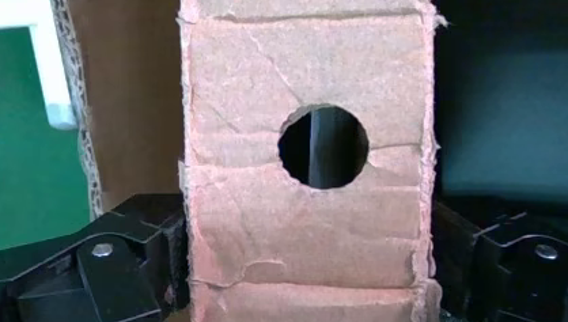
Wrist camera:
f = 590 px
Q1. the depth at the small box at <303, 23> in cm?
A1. 12.3

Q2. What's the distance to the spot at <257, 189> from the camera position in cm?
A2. 13.0

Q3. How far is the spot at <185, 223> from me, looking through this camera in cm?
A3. 13.7

